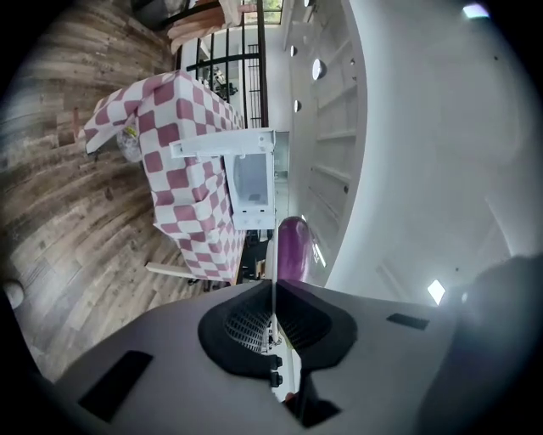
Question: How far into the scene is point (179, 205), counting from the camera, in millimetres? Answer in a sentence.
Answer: The distance between the lens and point (179, 205) is 419 mm.

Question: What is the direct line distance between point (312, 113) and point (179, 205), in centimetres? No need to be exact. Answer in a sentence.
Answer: The estimated distance from point (179, 205) to point (312, 113) is 635 cm.

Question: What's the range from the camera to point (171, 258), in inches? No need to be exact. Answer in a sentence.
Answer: The distance from the camera to point (171, 258) is 42 in.

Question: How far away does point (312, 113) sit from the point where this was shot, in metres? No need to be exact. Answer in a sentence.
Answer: From the lens, point (312, 113) is about 4.48 m away.

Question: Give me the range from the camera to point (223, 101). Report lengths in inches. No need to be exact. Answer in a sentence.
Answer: From where the picture was taken, point (223, 101) is about 22 in away.

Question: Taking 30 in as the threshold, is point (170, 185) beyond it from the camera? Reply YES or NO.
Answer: NO

